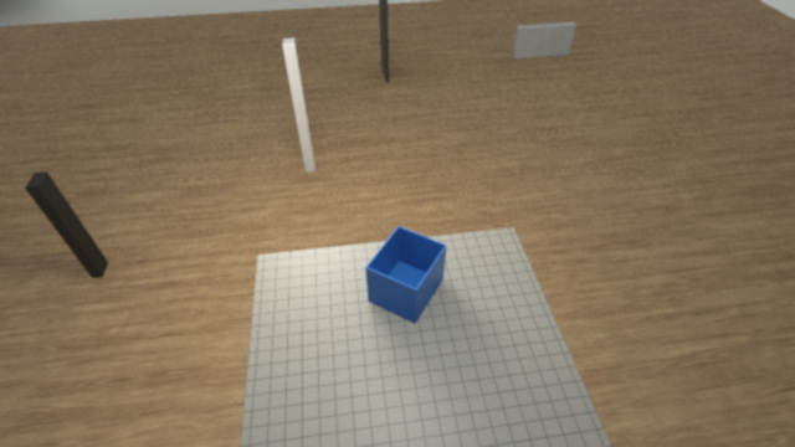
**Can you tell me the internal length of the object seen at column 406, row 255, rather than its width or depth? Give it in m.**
about 0.154 meters

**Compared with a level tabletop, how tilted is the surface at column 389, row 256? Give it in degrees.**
about 90°

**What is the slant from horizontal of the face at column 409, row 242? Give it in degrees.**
about 90°

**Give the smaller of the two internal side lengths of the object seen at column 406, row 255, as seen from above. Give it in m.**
about 0.132 meters

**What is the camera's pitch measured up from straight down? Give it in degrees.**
about 45°

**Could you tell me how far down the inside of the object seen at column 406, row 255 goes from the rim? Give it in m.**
about 0.136 meters

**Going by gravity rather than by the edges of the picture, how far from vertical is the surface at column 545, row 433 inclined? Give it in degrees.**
about 90°

